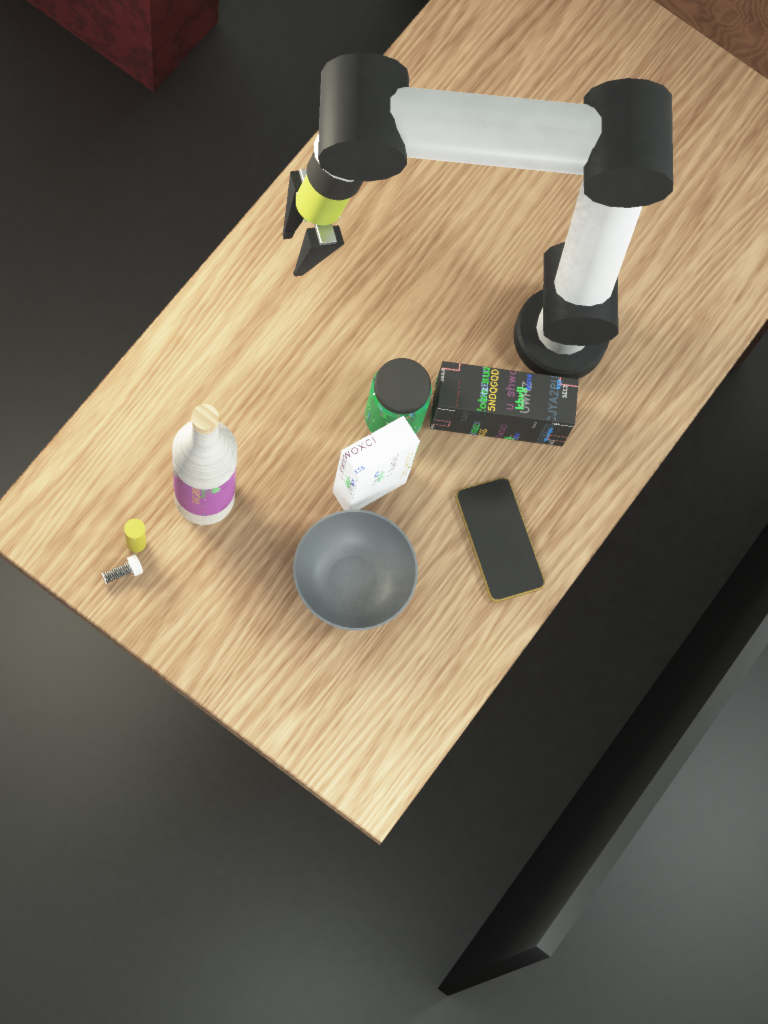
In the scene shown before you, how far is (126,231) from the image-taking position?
3.397 metres

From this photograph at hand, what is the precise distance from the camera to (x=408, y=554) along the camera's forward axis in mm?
2396

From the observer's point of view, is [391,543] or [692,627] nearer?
[391,543]

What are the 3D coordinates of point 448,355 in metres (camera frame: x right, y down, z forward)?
(0.084, -0.204, 2.521)

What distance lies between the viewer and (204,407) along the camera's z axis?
7.059 feet

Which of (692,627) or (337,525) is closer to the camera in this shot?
(337,525)

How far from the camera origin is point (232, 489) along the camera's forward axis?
2.354 m

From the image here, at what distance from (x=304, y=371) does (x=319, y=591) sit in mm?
296

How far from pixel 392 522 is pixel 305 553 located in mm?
115

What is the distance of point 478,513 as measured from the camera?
245.4 centimetres

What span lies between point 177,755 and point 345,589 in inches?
32.99

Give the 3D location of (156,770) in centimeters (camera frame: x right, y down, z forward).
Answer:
(-36.9, 41.9, 313.1)

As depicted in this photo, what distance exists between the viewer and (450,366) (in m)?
2.420

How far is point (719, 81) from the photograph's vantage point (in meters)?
2.674

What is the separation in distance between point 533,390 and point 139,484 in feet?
1.672

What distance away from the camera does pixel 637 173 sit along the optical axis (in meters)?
1.974

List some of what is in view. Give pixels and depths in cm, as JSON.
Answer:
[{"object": "jar", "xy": [398, 395], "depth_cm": 236.7}, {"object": "phone", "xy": [500, 539], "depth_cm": 244.6}]
